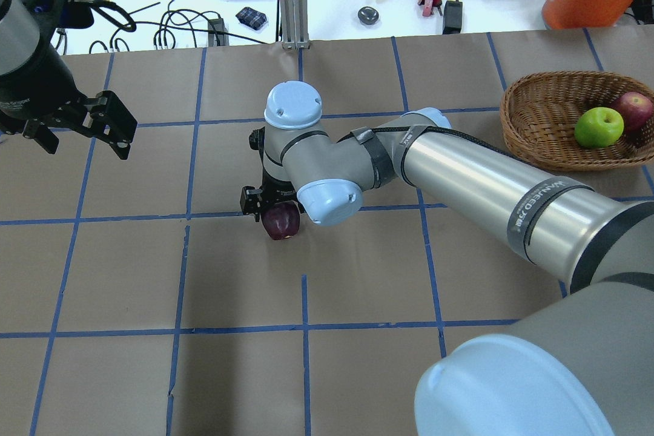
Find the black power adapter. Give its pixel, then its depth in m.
(452, 21), 1.154 m
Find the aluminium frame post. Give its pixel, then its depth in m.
(293, 13), 0.974 m
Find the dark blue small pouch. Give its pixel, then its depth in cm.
(252, 18), 120.9 cm
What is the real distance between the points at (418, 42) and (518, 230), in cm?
83.7
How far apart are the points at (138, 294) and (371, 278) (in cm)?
45.6
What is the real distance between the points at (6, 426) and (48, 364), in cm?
11.5
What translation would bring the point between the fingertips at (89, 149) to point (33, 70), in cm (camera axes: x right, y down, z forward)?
2.6, -4.3, -15.5
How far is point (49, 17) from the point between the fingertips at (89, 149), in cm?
17.6
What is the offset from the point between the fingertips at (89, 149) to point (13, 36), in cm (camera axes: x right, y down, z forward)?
3.1, -5.9, -18.9
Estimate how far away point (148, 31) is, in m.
1.240
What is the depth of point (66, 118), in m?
0.436
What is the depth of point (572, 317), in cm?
22.9
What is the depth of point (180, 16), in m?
1.230
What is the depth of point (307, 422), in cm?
71.8
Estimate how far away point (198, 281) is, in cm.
83.3
